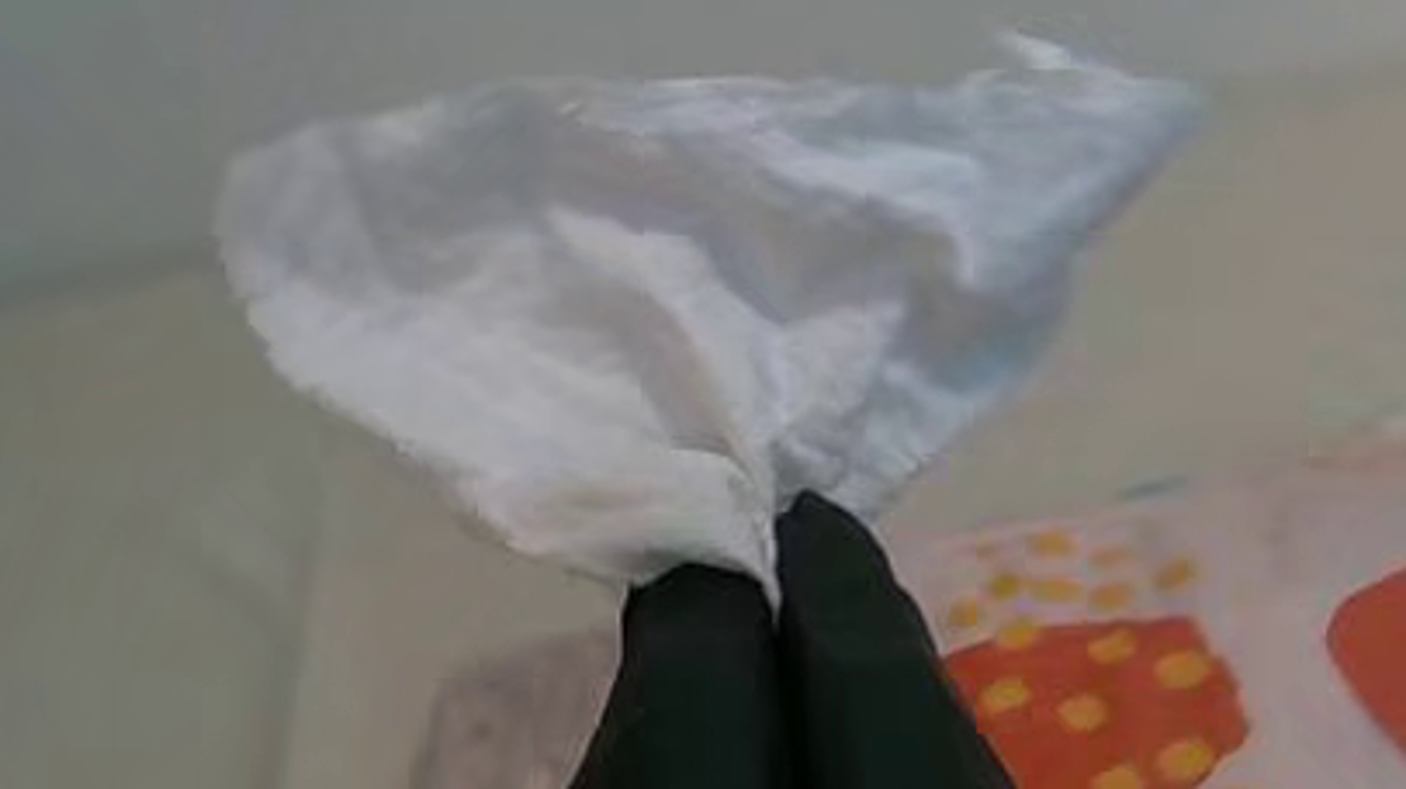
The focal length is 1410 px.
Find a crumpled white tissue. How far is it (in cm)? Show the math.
Pixel: (666, 313)
Opposite edges: (273, 365), (1066, 293)
Size in pixels = √((1066 - 273)² + (365 - 293)²) = 796 px
Real size ≈ 6.7 cm
Depth = focal length × real size / size in pixels = 1410 × 6.7 / 796 = 11.9 cm
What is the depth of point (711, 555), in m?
0.096
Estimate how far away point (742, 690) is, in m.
0.077
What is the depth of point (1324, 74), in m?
0.838
